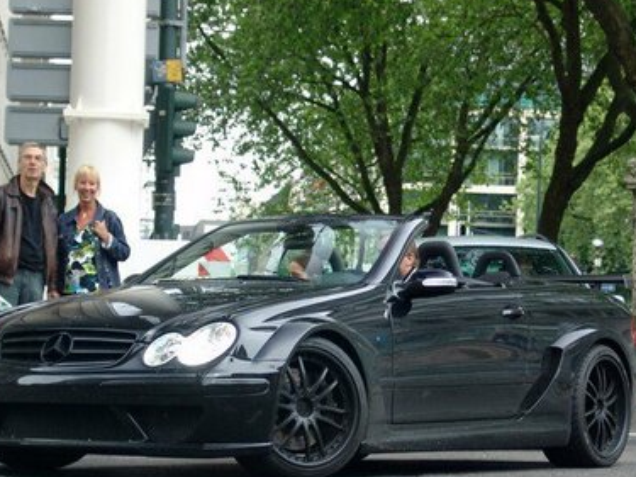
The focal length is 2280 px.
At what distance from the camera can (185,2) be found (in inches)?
941

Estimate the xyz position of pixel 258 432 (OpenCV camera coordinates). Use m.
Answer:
(-0.28, 0.91, 10.72)

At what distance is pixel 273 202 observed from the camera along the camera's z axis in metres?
63.0

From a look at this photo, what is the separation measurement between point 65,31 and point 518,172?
1631 inches

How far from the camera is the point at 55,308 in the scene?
37.2 ft

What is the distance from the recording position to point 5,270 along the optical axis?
14837 millimetres

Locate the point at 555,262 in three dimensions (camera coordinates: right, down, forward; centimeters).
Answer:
(238, 24, 2292)

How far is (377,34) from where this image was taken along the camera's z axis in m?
40.5

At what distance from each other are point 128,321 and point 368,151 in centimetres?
4609

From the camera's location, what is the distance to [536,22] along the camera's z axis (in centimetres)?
4501

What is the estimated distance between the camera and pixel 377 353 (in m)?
11.5

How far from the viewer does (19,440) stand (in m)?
10.9

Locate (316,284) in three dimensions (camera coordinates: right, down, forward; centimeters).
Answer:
(-1, 24, 1176)

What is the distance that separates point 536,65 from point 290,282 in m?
35.4

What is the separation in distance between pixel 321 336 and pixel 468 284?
1.61 m

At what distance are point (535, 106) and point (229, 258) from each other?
3925 centimetres

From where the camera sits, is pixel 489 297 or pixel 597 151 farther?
pixel 597 151

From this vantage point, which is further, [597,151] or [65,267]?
[597,151]

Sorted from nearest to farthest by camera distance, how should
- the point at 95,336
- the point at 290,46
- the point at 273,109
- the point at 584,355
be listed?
1. the point at 95,336
2. the point at 584,355
3. the point at 290,46
4. the point at 273,109

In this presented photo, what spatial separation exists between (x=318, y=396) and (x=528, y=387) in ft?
6.55

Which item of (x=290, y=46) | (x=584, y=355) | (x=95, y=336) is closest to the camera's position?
(x=95, y=336)

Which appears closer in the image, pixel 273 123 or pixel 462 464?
pixel 462 464

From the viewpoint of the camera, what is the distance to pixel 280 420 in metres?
11.0
